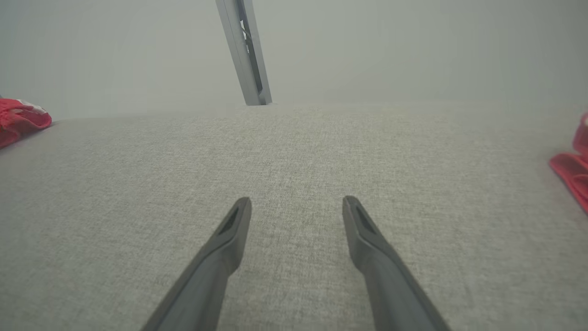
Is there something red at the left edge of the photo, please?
Yes, there is a red item that looks like fabric at the left edge.
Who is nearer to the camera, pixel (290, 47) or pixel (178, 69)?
Going with pixel (290, 47).
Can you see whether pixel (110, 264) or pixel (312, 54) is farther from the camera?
Looks like pixel (312, 54).
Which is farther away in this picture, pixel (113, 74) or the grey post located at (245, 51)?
Looks like pixel (113, 74).
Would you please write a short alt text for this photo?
A robot gripper's view across a plain grey textured surface, with red fabric at the left and right edges.
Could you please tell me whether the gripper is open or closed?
The gripper is open, with a clear gap between its two fingers.
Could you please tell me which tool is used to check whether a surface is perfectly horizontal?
A spirit level.
